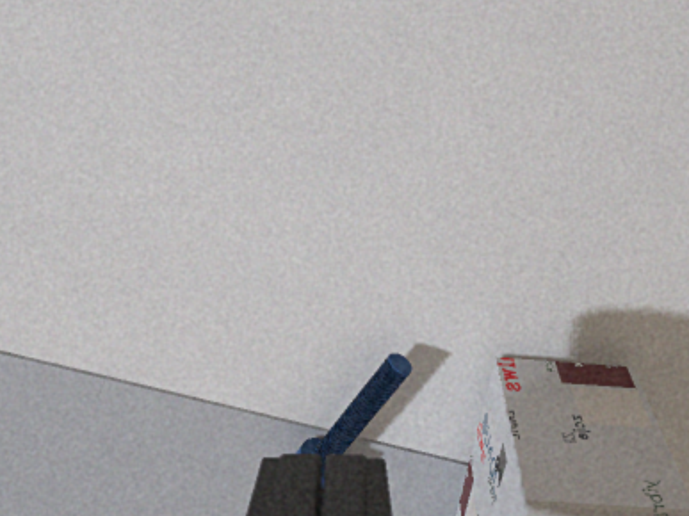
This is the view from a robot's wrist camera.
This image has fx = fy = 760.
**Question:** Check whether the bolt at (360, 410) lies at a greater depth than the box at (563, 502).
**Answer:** yes

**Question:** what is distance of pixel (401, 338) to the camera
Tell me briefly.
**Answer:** The camera sees pixel (401, 338) at a depth of 21.5 cm.

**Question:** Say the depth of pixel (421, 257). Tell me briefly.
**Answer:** Pixel (421, 257) is at a depth of 19.9 cm.

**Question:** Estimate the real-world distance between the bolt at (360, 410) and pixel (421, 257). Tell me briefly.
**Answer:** The direct distance between the bolt at (360, 410) and pixel (421, 257) works out to 4.8 cm.

